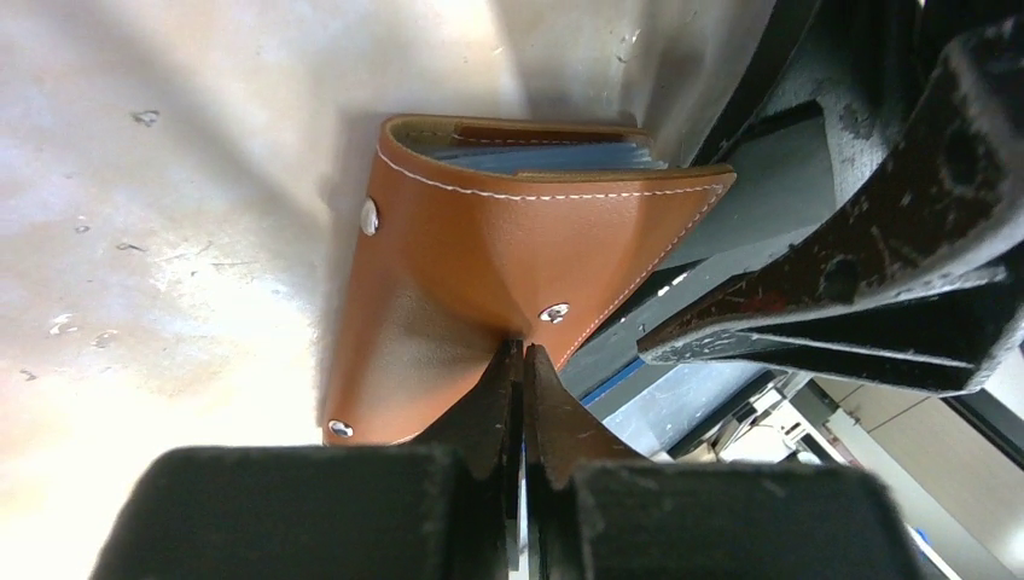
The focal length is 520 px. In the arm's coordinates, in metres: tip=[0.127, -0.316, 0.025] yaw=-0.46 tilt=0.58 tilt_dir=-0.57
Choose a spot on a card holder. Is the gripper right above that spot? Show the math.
Card holder: pixel (484, 249)
Where the gripper would land: (490, 316)
Gap right in the image ≈ -0.011 m
Gap up in the image ≈ 0.057 m
Image right, in the arm's axes = (cos(yaw), sin(yaw)) = (cos(-0.46), sin(-0.46)) = (0.896, -0.444)
Image up, in the arm's axes = (-sin(yaw), cos(yaw)) = (0.444, 0.896)
Move = gap right * image right + gap up * image up = -0.011 * (0.896, -0.444) + 0.057 * (0.444, 0.896) = (0.015, 0.056) m
New position = tip + move = (0.127, -0.316) + (0.015, 0.056) = (0.142, -0.260) m
Length of the move = sqrt(0.015^2 + 0.056^2) = 0.058 m
Lined up (within 0.02 m)? 0.058 >= 0.02, so no
